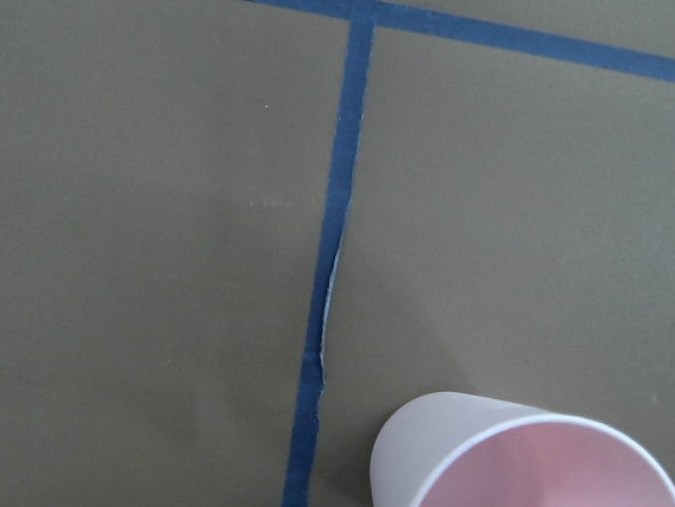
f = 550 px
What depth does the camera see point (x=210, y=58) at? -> That's 21.0 cm.
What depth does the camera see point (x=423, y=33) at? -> That's 22.1 cm.
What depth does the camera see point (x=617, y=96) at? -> That's 22.9 cm.
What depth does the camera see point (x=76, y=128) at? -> That's 20.3 cm.
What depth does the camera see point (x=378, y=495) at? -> That's 17.4 cm.
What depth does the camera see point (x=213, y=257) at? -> That's 20.6 cm.
